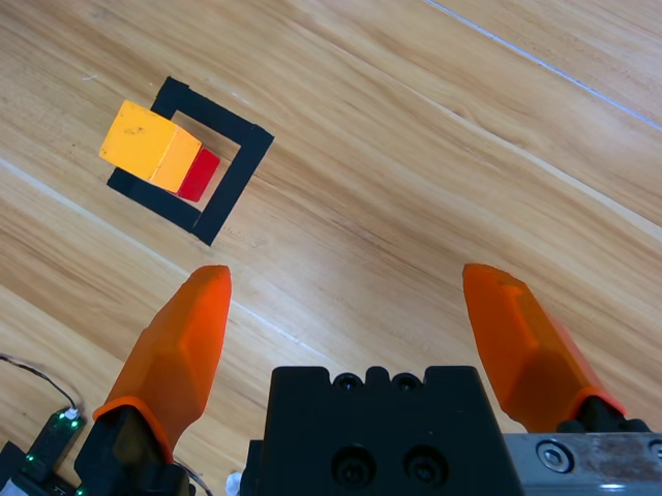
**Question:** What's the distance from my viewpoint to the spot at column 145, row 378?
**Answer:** Roughly 9.0 centimeters.

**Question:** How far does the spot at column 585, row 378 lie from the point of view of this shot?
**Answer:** It's roughly 9.1 centimeters from the lens.

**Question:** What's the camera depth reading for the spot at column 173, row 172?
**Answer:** Its depth is about 26.5 centimeters.

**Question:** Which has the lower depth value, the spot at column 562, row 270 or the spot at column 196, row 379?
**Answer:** Pretty sure it's the spot at column 196, row 379.

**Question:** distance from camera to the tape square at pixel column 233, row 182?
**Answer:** Roughly 32.7 centimeters from the viewpoint.

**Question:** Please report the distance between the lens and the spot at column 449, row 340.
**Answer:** 31.8 centimeters, roughly.

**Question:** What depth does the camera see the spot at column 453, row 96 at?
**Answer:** Approximately 31.8 centimeters.

